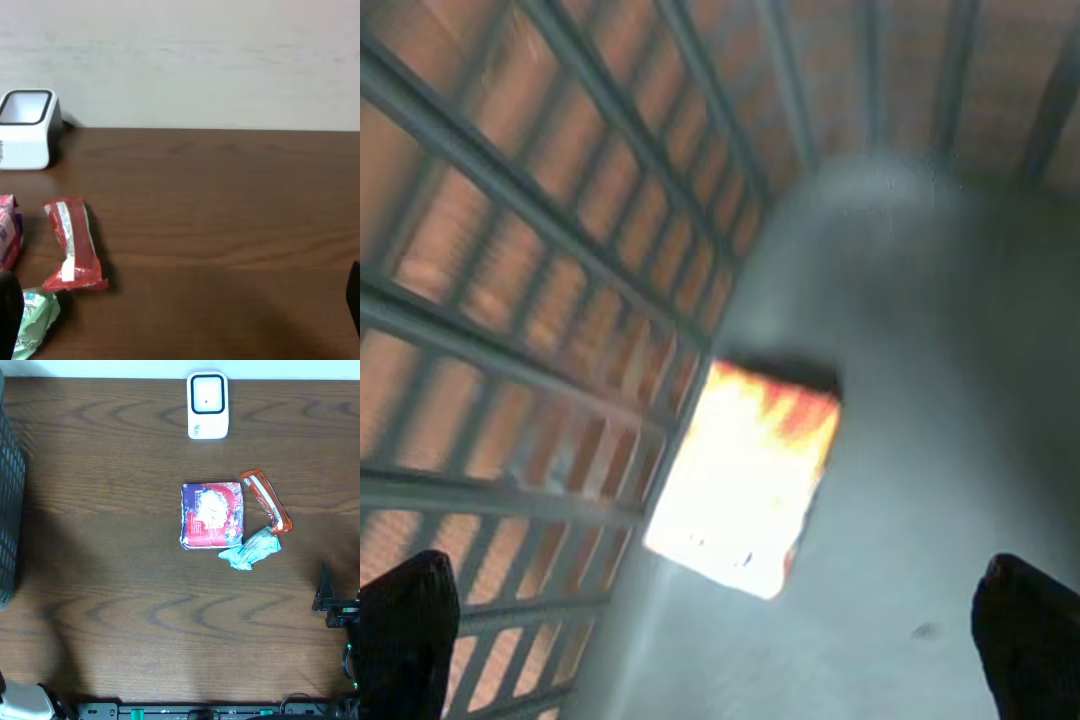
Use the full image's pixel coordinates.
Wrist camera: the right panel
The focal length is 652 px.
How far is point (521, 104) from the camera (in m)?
0.144
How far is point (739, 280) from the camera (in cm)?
27.0
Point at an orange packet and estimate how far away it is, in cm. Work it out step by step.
Location: (742, 481)
Edges: (708, 575), (779, 381)
Size in the image = √((779 − 708)² + (575 − 381)²) = 207 px
Actual size ≈ 7.5 cm
Distance from the camera = focal length × actual size ÷ size in the image = 652 × 7.5 ÷ 207 = 23.6 cm
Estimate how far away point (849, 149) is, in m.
0.267
